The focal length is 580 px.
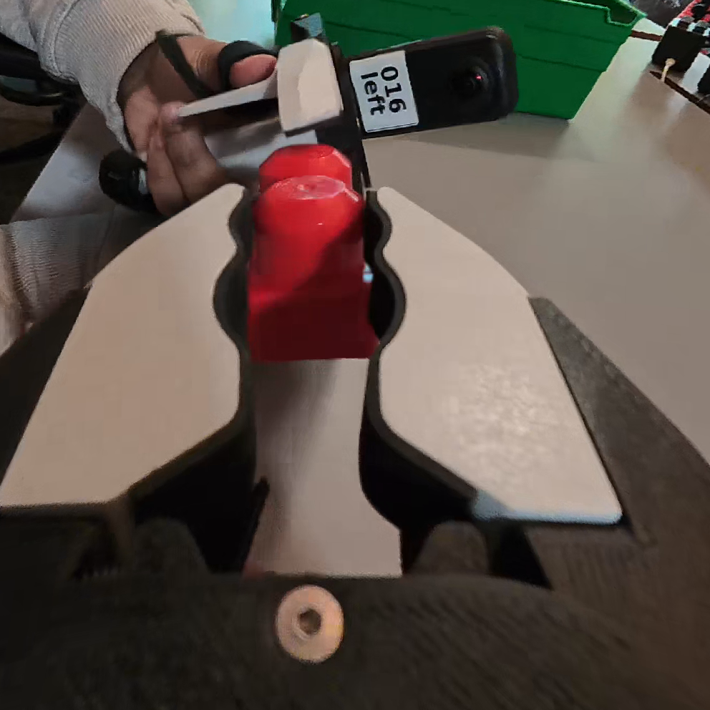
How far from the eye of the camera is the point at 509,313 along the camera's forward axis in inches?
3.75

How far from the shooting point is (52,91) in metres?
1.441

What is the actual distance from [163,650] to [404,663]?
2.0 centimetres

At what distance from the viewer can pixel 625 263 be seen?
36.3 centimetres

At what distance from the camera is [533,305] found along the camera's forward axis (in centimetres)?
9.7

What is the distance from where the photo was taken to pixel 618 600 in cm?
6.6

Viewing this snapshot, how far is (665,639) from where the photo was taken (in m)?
0.064

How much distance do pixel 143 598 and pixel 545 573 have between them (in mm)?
40

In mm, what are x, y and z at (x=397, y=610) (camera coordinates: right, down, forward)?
(3, 21, 59)

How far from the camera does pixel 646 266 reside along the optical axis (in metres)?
0.367

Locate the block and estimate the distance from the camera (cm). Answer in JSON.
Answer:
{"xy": [308, 283], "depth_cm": 13.3}

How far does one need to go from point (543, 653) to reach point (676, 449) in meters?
0.034

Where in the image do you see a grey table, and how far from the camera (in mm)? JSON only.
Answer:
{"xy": [666, 283], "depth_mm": 359}

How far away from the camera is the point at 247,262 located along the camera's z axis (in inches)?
4.90

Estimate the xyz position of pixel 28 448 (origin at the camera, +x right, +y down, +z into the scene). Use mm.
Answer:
(-39, 10, 71)

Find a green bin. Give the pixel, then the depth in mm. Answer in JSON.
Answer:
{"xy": [443, 14], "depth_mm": 411}
